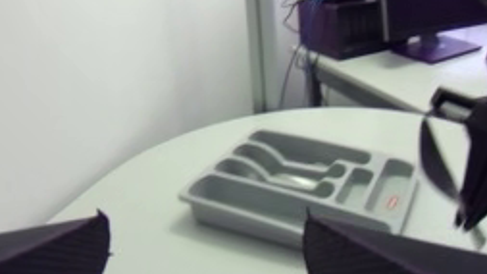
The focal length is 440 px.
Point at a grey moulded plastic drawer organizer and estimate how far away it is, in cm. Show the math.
Pixel: (289, 176)
Endpoints: (206, 171), (404, 214)
Span in the image = √((404 - 206)² + (214 - 171)²) = 203 px
Actual span ≈ 35.6 cm
Depth = focal length · actual span / span in the image = 440 · 35.6 / 203 = 77.2 cm
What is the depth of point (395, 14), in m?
1.282
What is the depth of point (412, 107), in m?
1.079
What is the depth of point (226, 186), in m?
0.764
